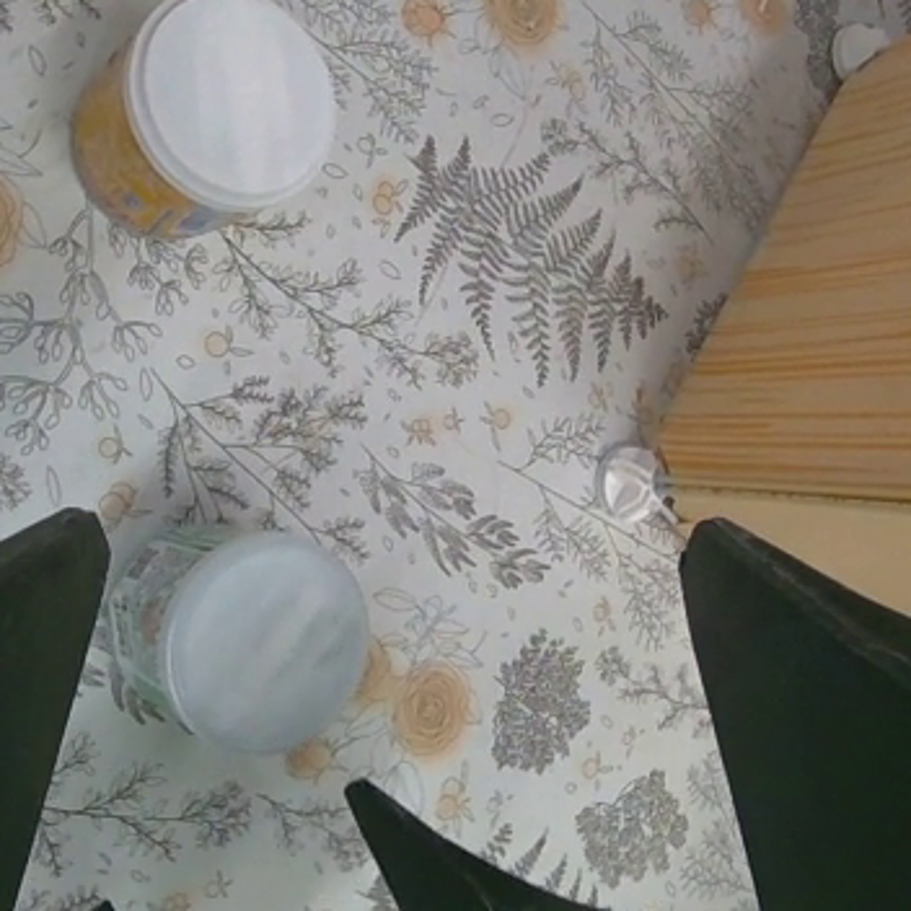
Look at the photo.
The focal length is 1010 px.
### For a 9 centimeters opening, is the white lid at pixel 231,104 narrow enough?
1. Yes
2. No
1

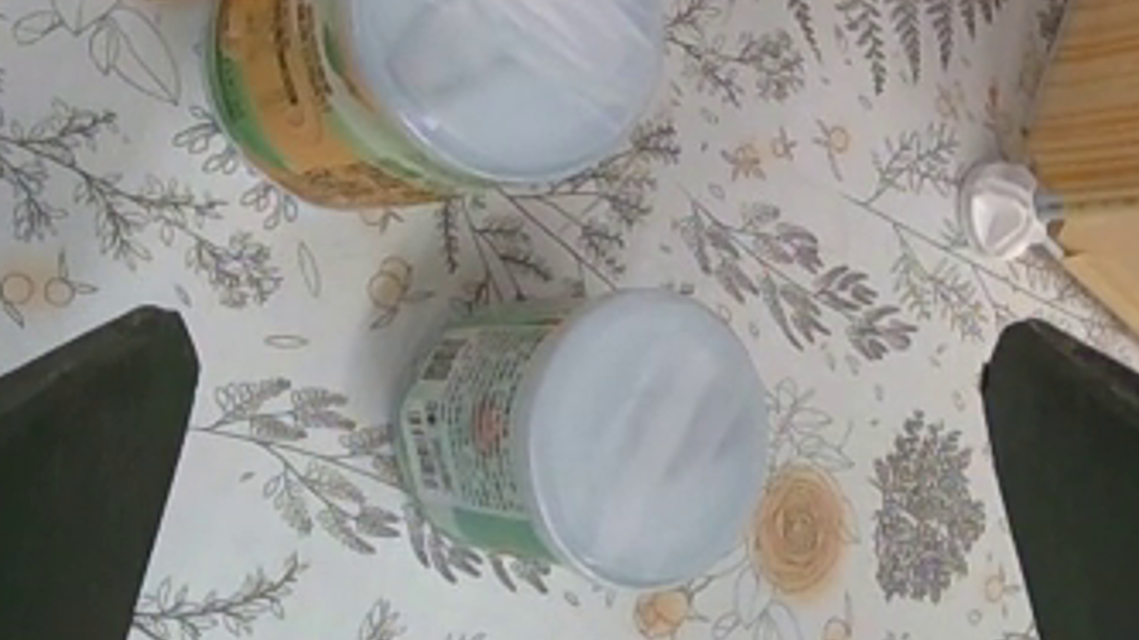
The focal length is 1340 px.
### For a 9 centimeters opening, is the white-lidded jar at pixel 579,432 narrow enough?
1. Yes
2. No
1

